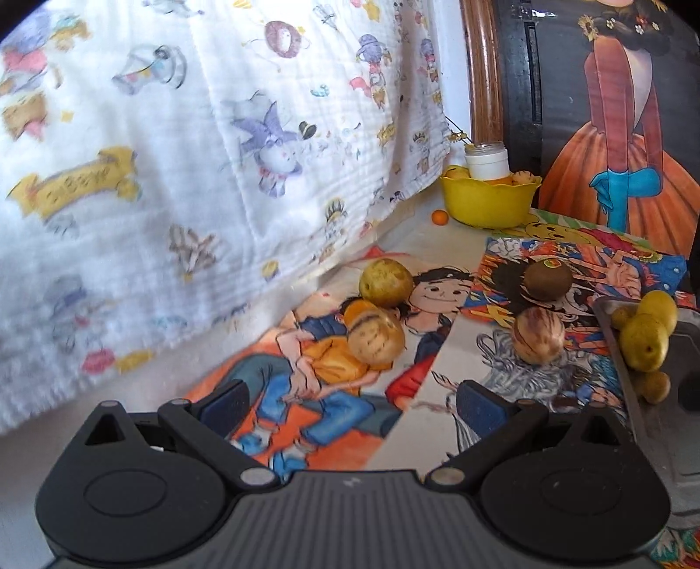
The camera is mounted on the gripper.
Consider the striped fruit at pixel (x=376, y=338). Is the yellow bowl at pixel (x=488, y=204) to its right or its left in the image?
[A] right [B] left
[A]
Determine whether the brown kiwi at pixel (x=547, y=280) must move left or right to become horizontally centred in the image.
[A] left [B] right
[A]
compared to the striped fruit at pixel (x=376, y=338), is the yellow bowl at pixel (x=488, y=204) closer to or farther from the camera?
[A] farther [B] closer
[A]
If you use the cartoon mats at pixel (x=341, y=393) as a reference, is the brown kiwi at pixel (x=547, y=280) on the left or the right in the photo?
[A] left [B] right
[B]
